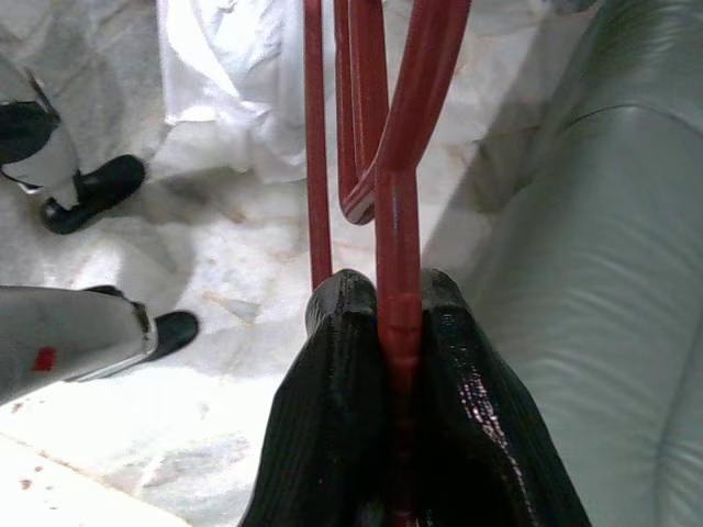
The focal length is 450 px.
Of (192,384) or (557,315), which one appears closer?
(557,315)

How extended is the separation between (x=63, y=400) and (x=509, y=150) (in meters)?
0.949

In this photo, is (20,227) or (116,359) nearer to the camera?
(116,359)

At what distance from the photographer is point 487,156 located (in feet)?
3.028

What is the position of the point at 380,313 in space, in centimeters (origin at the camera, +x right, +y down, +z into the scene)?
(0.5, 0.9, 6.8)

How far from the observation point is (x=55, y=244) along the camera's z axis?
0.739 m

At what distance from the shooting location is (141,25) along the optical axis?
82.1 centimetres

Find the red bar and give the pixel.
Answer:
(397,275)

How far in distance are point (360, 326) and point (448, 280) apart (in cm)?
2.1

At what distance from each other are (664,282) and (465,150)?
0.510 meters

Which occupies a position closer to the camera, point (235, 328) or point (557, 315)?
point (557, 315)

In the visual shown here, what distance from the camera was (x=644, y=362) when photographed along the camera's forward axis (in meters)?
0.469

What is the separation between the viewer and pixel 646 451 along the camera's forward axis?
18.11 inches

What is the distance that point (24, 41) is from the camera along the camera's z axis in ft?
2.581

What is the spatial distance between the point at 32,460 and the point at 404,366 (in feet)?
2.859

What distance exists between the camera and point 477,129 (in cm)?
92.8

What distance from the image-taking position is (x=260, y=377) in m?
0.756

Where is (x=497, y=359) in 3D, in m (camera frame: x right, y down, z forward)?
(0.021, 0.015, 0.063)
